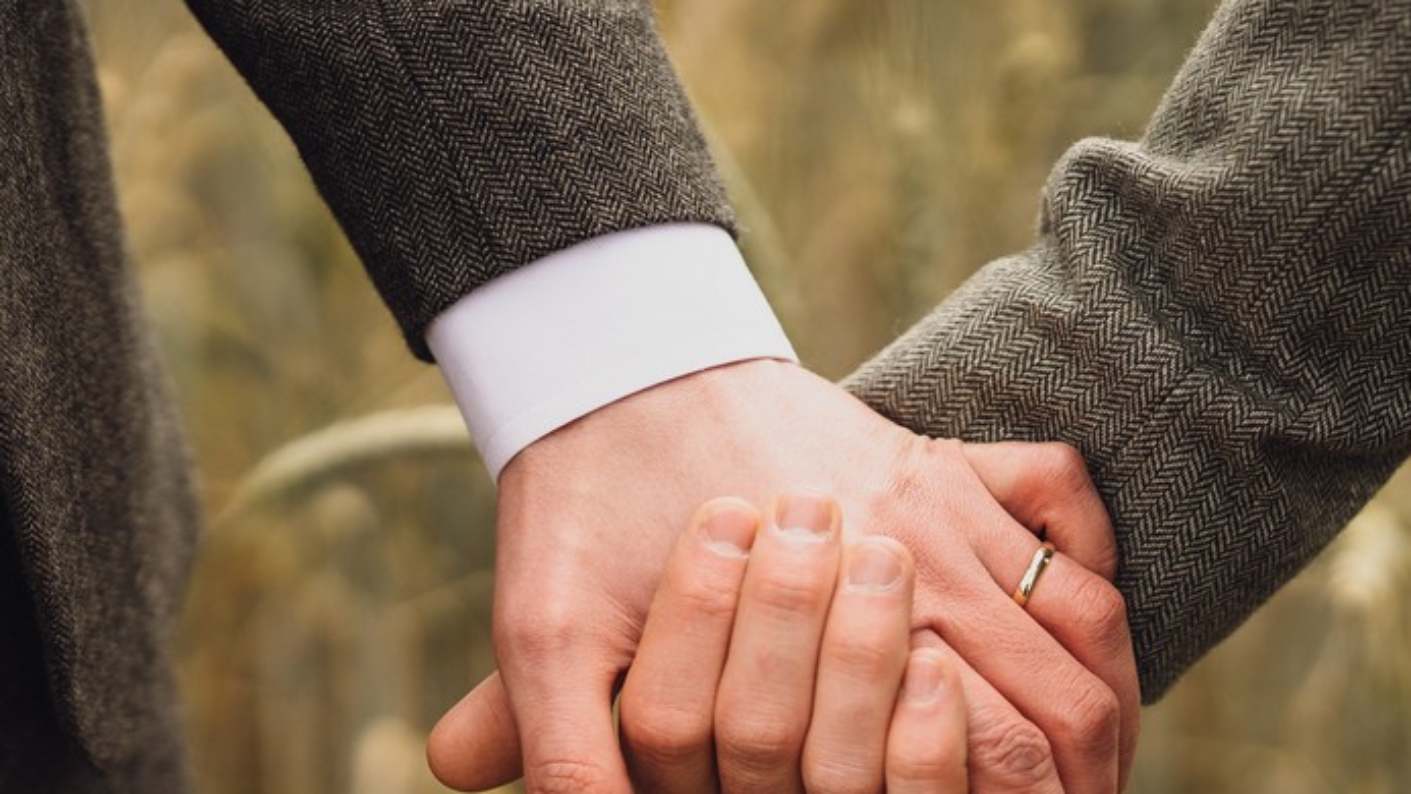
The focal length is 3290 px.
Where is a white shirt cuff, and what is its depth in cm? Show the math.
Pixel: (599, 330)
Edge pixels: (444, 379), (754, 277)
Apparent size = sqrt((754 - 444)^2 + (379 - 277)^2) = 326 px
Real size: about 7.0 cm
Depth = focal length * real size / apparent size = 3290 * 7.0 / 326 = 70.6 cm
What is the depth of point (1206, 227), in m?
0.679
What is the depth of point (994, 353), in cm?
72.6
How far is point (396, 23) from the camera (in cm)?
68.0
